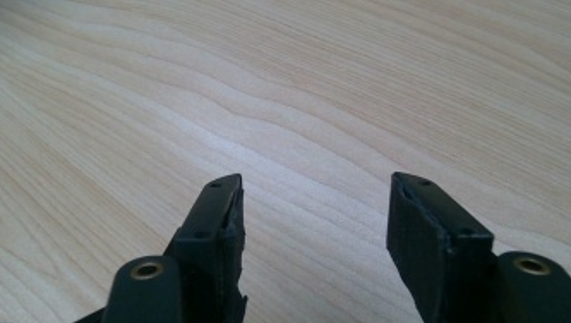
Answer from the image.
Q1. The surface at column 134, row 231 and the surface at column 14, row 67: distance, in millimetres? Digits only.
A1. 137

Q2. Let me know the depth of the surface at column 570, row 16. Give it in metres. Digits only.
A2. 0.224

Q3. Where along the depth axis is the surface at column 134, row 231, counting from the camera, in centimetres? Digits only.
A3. 16.0

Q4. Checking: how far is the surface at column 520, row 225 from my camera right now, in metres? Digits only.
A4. 0.156

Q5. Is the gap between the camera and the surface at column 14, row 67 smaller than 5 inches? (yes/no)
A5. no

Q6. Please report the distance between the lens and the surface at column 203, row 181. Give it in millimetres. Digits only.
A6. 172

